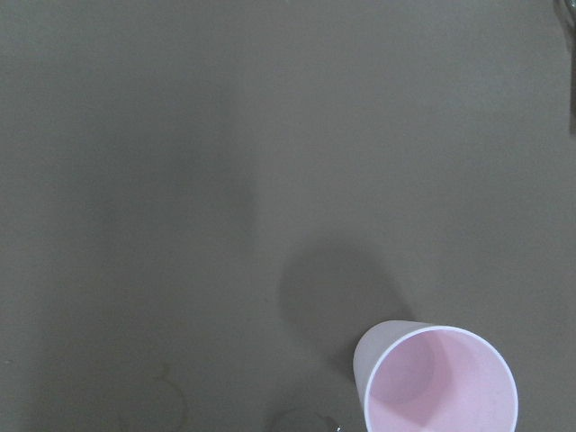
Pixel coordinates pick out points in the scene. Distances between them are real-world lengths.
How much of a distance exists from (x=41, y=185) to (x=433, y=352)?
0.276m

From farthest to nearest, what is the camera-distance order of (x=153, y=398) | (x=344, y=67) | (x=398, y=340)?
(x=344, y=67)
(x=153, y=398)
(x=398, y=340)

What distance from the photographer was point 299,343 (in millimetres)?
275

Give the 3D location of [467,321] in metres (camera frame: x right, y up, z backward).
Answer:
(0.121, -0.070, -0.282)

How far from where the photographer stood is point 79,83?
28.4cm

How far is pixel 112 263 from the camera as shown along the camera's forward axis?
0.274 metres

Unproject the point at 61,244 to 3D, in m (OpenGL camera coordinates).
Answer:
(-0.148, -0.017, -0.273)

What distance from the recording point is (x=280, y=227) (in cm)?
28.2

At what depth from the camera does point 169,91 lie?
28.7 centimetres

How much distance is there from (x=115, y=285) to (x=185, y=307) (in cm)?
4.8

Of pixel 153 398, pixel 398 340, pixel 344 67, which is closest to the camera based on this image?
pixel 398 340

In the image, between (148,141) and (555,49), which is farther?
(555,49)

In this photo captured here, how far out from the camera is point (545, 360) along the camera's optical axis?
28.3cm

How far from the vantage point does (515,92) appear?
29.9 cm

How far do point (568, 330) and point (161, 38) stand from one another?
345 millimetres

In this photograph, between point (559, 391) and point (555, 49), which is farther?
point (555, 49)

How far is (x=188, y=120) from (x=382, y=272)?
167 millimetres

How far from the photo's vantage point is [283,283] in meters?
0.278

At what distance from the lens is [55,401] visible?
0.263 m

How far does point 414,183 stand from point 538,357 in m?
0.145

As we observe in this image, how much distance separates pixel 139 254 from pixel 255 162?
3.84 inches

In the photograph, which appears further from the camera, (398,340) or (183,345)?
(183,345)

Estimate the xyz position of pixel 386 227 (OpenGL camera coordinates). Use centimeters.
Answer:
(6.7, -0.6, -28.5)
